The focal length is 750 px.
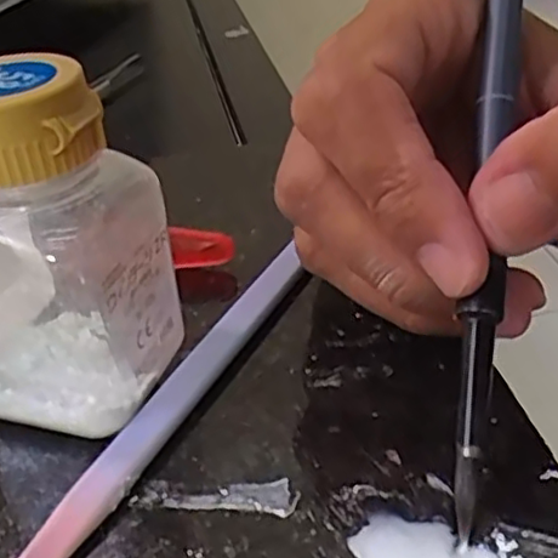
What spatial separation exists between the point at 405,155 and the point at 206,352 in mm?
66

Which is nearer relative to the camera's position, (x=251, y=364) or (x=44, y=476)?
(x=44, y=476)

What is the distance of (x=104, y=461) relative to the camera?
0.478 ft

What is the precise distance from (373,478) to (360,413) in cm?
1.8

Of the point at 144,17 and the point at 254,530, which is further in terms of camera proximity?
the point at 144,17

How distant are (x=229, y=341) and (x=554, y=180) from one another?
0.08m

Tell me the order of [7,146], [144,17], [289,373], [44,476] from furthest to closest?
[144,17] → [289,373] → [44,476] → [7,146]

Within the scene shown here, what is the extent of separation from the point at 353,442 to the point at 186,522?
38mm

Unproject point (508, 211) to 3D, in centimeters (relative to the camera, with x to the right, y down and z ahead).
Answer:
(4.2, -1.2, 13.8)

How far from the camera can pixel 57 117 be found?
0.419 ft

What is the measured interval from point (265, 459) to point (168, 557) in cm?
2.8

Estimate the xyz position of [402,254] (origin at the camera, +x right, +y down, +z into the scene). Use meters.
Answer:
(0.024, -0.005, 0.146)

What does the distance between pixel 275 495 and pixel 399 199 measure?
0.198 ft

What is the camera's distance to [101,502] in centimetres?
13.8

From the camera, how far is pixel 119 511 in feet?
0.46

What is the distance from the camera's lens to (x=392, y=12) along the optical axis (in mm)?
152

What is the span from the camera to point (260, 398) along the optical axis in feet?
0.54

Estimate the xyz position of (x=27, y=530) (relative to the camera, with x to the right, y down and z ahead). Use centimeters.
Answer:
(-4.7, 4.7, 13.8)

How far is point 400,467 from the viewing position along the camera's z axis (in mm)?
146

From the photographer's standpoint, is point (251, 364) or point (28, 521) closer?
point (28, 521)

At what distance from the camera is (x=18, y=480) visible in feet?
0.48

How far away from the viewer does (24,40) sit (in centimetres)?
51.0

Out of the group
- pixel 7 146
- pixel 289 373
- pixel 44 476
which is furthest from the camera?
pixel 289 373
